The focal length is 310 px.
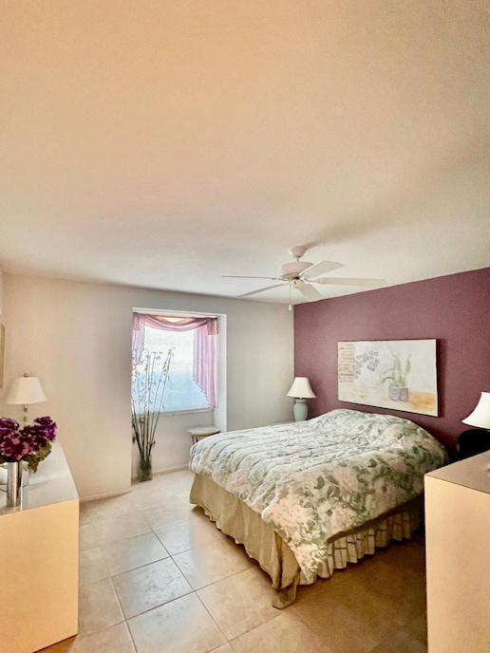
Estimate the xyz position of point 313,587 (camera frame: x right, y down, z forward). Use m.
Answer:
(0.48, 1.84, 2.10)

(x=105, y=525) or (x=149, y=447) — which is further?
(x=149, y=447)

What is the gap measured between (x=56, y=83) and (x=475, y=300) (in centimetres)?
360

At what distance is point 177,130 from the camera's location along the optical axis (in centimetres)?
123

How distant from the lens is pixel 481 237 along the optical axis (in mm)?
2334

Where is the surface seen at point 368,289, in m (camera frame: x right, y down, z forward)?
(1.57, -0.46, 4.09)

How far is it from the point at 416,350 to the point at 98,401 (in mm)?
3646

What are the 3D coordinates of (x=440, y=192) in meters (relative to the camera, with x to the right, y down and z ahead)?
(0.99, -0.68, 1.69)

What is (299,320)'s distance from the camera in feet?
17.1

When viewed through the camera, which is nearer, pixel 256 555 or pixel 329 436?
pixel 256 555

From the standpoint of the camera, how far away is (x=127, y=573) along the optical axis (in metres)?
2.18

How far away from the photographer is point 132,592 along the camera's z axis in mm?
1998

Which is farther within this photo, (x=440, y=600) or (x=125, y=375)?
(x=125, y=375)

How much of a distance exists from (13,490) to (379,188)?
2.58 metres

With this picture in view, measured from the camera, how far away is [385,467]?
2645 mm

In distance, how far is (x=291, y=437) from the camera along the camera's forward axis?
3455mm

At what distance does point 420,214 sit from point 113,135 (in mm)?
1690

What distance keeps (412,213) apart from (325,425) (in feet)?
9.01

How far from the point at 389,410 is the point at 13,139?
403cm

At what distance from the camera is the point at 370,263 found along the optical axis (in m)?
2.97

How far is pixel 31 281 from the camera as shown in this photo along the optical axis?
10.7 ft

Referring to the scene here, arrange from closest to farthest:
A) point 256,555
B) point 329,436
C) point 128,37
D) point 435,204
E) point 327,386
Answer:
point 128,37
point 435,204
point 256,555
point 329,436
point 327,386

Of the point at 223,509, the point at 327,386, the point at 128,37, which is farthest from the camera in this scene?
the point at 327,386
